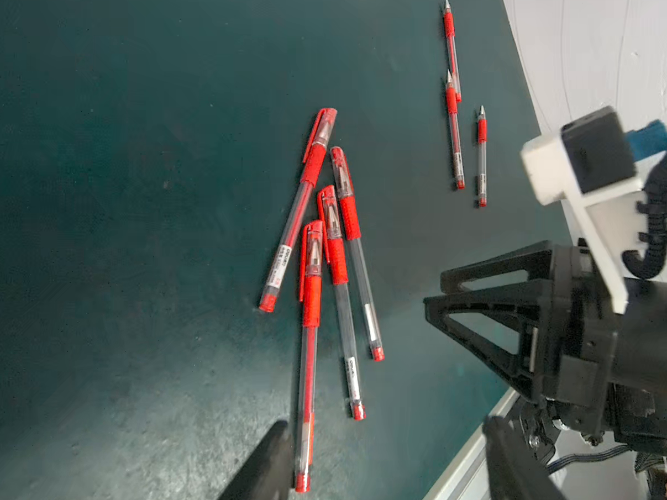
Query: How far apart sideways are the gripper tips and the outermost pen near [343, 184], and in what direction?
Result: 32 mm left
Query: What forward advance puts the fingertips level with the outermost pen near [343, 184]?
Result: 191 mm
